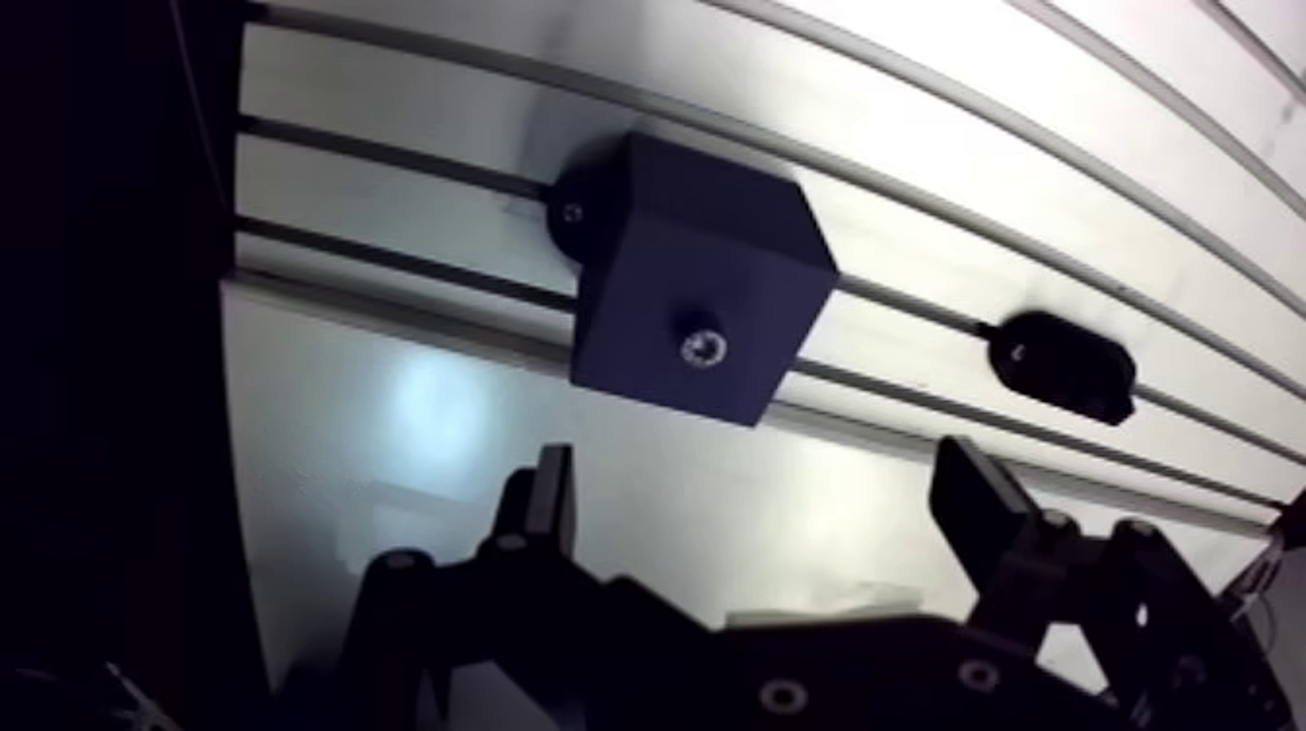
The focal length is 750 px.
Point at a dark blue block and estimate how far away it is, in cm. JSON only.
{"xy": [690, 273], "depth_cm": 24.3}
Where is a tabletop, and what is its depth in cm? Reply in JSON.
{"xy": [449, 418], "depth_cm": 36.2}
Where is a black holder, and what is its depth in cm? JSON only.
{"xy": [1060, 364], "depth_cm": 33.3}
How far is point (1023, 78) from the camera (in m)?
0.26
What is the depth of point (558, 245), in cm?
30.0
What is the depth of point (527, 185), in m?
0.30
